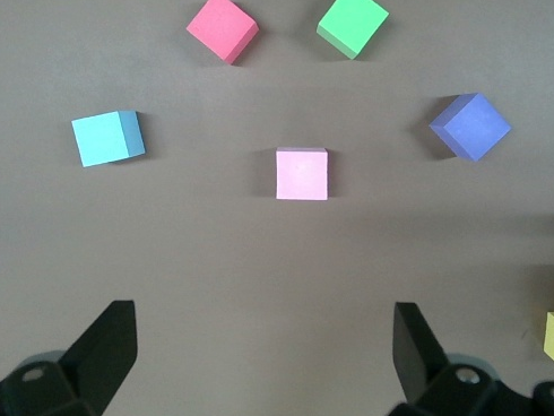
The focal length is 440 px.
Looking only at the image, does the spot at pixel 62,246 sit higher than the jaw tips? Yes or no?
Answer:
Yes.
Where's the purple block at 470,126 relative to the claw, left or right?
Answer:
For the purple block at 470,126, it's right.
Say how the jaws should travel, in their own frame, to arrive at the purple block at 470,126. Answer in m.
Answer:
The gripper should go 0.227m right, 0.073m up and 0.376m forward.
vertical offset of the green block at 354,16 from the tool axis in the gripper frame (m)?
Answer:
The up/down offset of the green block at 354,16 from the tool axis, in the tool frame, is 0.202m up.
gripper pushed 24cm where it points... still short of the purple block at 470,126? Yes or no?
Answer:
Yes.
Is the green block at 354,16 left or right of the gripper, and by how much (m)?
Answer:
0.083m right, more or less.
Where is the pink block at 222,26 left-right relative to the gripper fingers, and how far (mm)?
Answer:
Should be 73mm left.
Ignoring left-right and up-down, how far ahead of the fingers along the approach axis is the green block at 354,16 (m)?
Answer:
0.370m along the approach axis.
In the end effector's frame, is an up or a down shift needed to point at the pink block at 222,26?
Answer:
For pointing at the pink block at 222,26, the required vertical shift in gripper coordinates is up.
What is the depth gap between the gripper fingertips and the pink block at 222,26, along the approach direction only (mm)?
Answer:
374mm or so.
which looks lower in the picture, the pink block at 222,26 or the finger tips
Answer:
In the picture, the finger tips appear lower than the pink block at 222,26.
